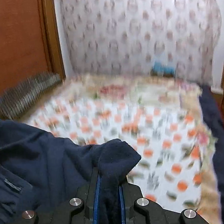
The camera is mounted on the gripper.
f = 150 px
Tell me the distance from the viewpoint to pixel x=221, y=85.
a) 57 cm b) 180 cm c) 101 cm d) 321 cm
b) 180 cm
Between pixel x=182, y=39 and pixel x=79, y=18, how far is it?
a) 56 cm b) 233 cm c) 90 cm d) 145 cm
d) 145 cm
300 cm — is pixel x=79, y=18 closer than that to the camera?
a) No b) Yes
b) Yes
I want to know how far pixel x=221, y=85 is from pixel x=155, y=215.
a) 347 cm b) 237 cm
b) 237 cm
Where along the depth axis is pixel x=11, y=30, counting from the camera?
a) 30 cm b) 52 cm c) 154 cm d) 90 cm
d) 90 cm
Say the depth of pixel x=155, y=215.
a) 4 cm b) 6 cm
b) 6 cm
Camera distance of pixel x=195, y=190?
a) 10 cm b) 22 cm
b) 22 cm
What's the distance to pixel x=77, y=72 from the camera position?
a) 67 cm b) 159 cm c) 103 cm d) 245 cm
d) 245 cm
